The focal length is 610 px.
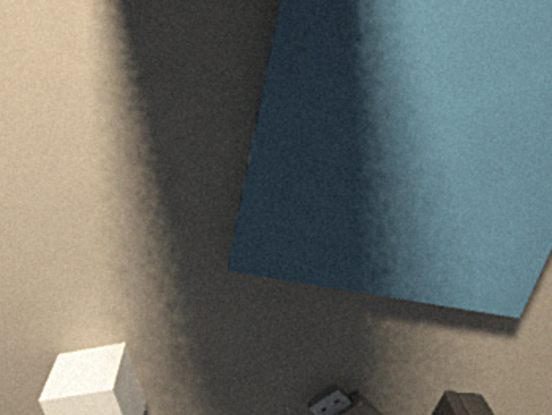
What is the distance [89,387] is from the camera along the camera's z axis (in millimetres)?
208

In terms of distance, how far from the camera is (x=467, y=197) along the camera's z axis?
0.209m

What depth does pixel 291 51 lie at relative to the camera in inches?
7.38

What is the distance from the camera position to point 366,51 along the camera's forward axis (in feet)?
0.621

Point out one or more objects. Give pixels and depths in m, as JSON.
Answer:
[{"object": "tile", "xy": [427, 133], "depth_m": 0.200}, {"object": "block", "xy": [94, 401], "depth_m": 0.206}]

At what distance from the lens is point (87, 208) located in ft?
0.687

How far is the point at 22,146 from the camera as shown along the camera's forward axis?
19.9 cm

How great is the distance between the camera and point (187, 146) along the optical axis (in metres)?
0.204

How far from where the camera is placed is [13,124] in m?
0.196
